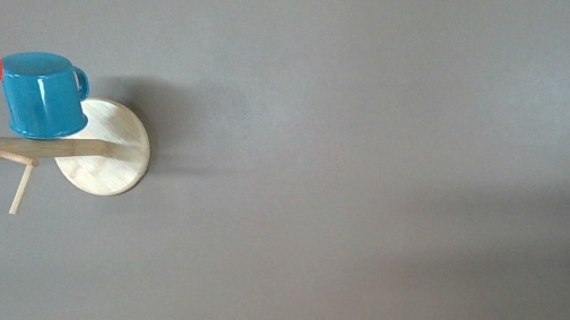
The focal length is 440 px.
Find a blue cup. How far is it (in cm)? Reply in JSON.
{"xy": [46, 89], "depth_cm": 43.7}
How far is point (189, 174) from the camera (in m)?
0.601
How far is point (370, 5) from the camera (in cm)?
55.6
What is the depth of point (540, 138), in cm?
58.1
